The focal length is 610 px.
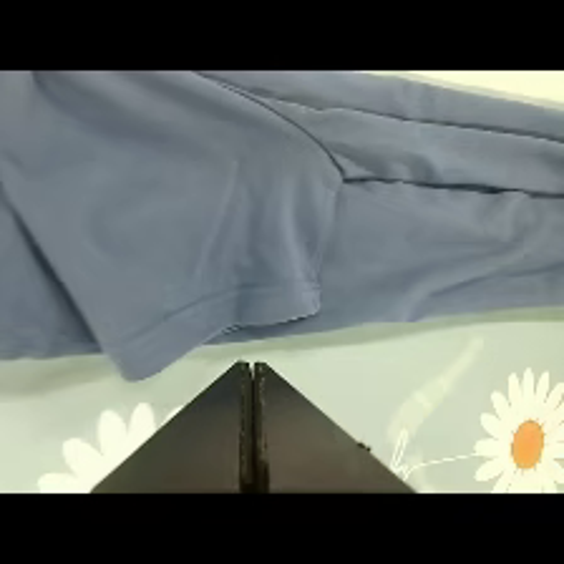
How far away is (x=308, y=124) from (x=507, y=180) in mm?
178

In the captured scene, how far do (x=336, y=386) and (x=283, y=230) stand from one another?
105 mm

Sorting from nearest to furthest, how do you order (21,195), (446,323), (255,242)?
(21,195) → (255,242) → (446,323)

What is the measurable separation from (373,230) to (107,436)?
0.21 metres

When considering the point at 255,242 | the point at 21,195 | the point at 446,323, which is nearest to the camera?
the point at 21,195

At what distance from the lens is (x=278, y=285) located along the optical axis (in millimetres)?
362

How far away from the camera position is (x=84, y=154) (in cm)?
30.6

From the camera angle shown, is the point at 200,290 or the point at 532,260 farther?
the point at 532,260

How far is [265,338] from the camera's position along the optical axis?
35.9cm

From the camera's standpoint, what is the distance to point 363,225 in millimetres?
391

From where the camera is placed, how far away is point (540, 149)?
0.47 meters

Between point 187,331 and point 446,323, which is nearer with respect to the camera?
point 187,331

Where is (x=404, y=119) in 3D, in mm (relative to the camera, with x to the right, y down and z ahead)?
(95, -116, 406)

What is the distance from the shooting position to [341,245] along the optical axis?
383 millimetres

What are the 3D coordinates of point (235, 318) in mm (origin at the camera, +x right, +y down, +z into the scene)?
(-16, 15, 349)

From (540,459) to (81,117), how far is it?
42.0 centimetres

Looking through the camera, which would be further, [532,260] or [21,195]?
[532,260]

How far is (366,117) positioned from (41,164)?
0.672 ft

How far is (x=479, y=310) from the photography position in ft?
1.46

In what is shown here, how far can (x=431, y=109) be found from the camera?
1.366 feet

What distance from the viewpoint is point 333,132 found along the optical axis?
14.90 inches

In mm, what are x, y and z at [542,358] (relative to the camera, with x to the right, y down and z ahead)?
(221, 53, 479)

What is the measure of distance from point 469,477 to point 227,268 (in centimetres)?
24.7
